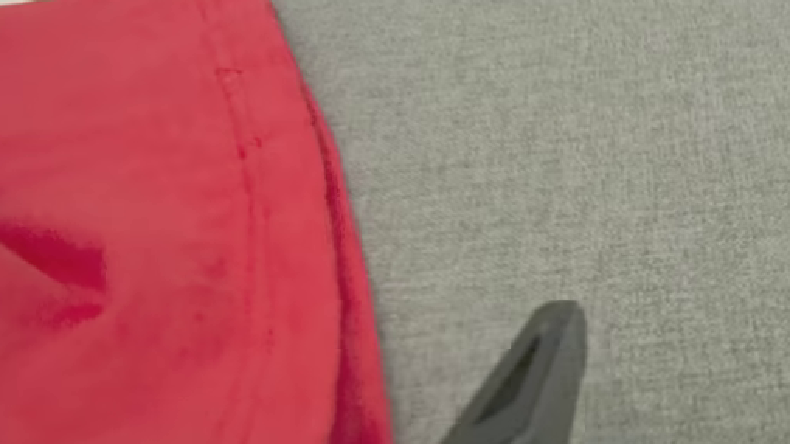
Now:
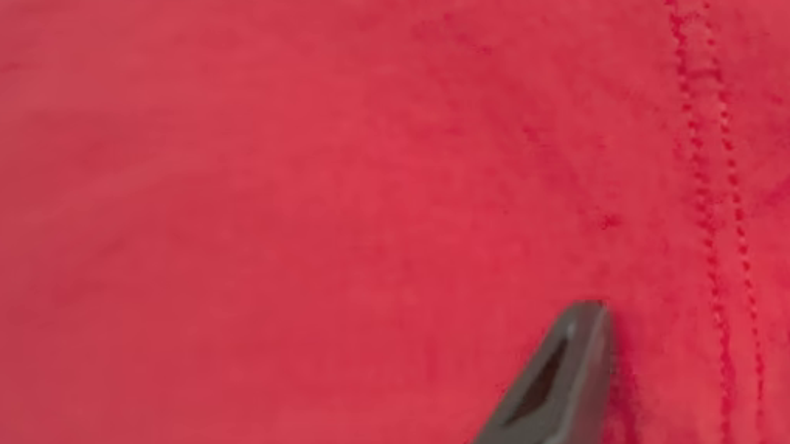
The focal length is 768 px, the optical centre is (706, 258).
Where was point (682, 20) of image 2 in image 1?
out of view
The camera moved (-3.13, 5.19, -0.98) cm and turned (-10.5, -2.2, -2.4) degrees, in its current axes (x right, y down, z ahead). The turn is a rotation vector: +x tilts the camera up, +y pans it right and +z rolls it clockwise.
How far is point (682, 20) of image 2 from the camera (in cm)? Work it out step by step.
In image 1: out of view, so can't triangulate
Depth by eye ≈ 11.8 cm
